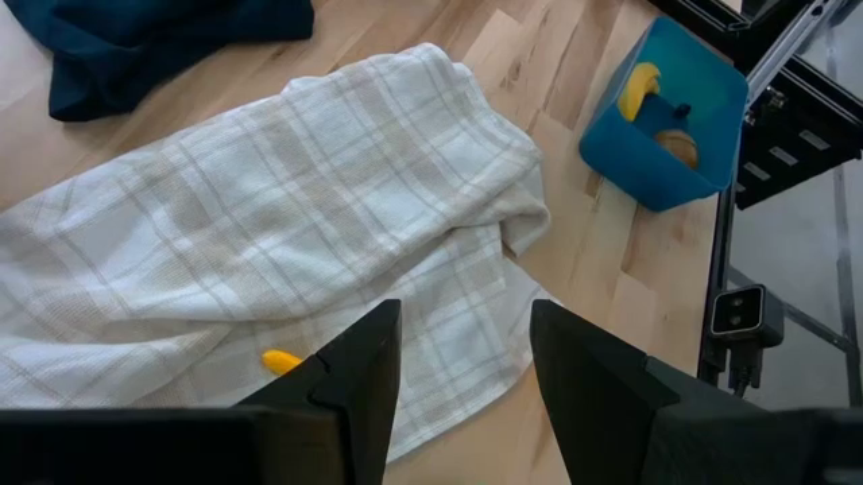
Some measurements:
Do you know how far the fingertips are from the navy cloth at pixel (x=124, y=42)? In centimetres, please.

31.8

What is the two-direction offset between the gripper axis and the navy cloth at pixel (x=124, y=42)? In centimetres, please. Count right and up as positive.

(-21.6, 8.5)

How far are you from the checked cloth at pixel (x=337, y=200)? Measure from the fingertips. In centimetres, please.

21.6

